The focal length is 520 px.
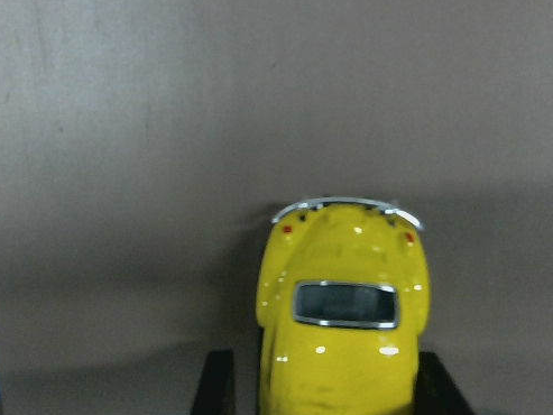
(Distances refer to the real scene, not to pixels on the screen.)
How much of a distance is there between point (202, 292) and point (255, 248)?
0.92 inches

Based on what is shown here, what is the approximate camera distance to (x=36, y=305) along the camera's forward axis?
7.01 inches

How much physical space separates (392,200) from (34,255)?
0.393 feet

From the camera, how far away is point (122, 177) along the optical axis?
6.63 inches

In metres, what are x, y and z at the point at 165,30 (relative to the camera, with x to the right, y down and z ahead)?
(-0.034, -0.055, 0.159)

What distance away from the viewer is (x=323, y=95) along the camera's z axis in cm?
15.9

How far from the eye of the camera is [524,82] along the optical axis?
0.155 m

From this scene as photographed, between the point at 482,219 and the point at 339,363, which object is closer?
the point at 339,363

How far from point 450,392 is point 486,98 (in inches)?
3.37

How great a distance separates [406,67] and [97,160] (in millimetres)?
102

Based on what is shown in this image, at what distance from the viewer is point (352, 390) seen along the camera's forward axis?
0.446ft

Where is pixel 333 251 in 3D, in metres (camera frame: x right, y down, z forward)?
(0.016, 0.012, 0.142)

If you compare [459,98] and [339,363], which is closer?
[339,363]

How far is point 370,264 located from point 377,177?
34 millimetres

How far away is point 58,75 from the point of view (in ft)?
0.538

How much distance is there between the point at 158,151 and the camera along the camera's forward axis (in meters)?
0.166

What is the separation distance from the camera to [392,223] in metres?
0.147

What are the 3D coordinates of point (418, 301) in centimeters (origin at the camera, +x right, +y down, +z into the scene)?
(3.9, 2.6, 14.2)

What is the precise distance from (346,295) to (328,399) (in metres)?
0.027

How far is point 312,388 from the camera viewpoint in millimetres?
136

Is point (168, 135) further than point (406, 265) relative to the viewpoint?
Yes
